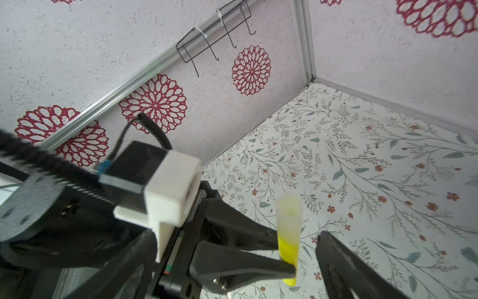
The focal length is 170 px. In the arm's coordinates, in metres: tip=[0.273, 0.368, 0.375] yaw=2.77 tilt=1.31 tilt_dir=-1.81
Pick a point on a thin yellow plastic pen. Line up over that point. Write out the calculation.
Thin yellow plastic pen: at (289, 241)
Where the gripper would land: (265, 264)
Offset right in the picture: about 0.025 m
Offset up in the picture: about 0.005 m
Picture right, in the arm's axes = (cos(yaw), sin(yaw)) = (cos(2.77), sin(2.77)) = (-0.932, 0.363)
Picture up, in the arm's axes = (-sin(yaw), cos(yaw)) = (-0.363, -0.932)
Move = offset right * picture right + offset up * picture up = 0.025 * (-0.932, 0.363) + 0.005 * (-0.363, -0.932) = (-0.025, 0.004) m
Goal = tip + move = (0.273, 0.368) + (-0.025, 0.004) = (0.248, 0.372) m
Length of the move = sqrt((-0.025)^2 + 0.004^2) = 0.025 m
Lined up before the move (within 0.02 m)? 0.025 >= 0.02, so no
